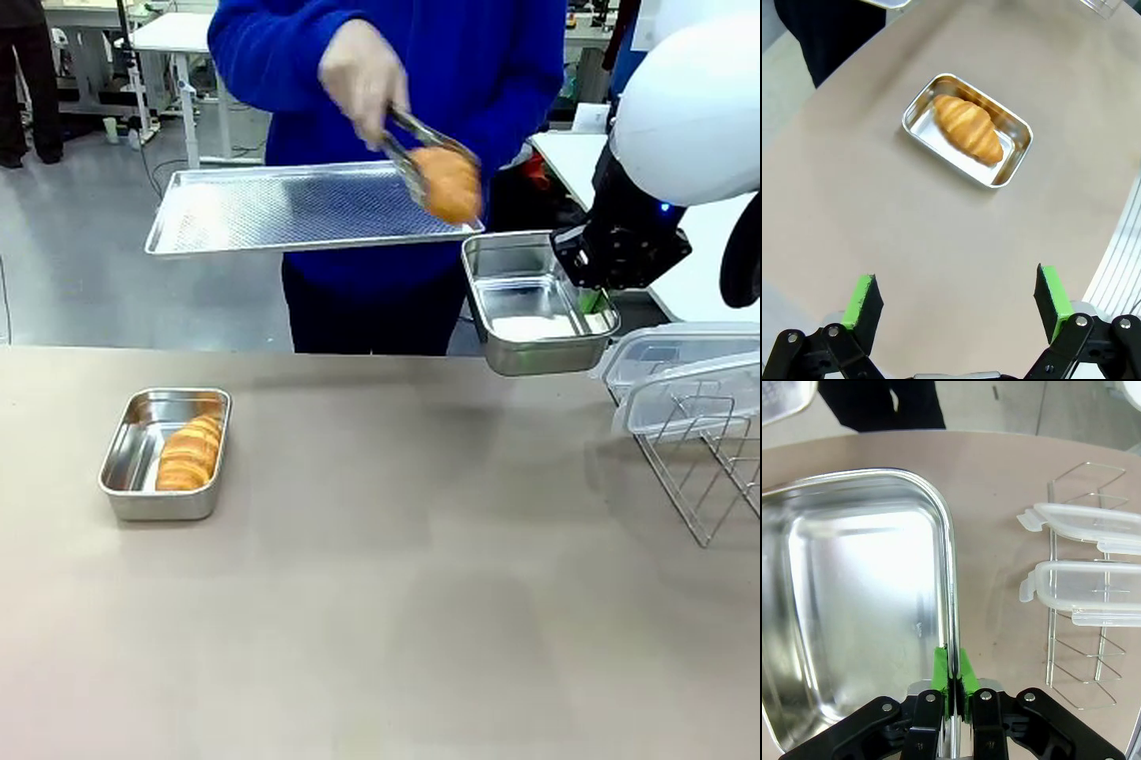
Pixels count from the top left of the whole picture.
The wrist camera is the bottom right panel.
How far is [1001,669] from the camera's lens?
39.5cm

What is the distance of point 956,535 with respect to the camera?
38.9 cm

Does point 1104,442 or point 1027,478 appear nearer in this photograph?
point 1027,478

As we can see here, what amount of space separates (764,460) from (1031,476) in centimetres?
42.6

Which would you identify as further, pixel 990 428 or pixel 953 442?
pixel 990 428

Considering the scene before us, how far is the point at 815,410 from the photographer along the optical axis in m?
1.277

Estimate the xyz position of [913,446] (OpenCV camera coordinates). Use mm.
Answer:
(-53, -180, 385)

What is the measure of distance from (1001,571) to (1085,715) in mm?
286

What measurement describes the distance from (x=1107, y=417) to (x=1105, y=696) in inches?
59.72

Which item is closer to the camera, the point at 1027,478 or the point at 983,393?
the point at 1027,478

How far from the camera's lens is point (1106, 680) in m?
0.398

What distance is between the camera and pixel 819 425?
1278mm

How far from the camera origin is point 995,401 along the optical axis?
4.108ft

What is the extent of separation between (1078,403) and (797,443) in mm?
1470

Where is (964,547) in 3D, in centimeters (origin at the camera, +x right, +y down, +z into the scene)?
(1.8, -3.1, 38.9)

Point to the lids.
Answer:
(1104, 589)

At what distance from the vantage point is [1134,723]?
0.405 meters

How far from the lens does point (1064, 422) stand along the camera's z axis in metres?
1.262
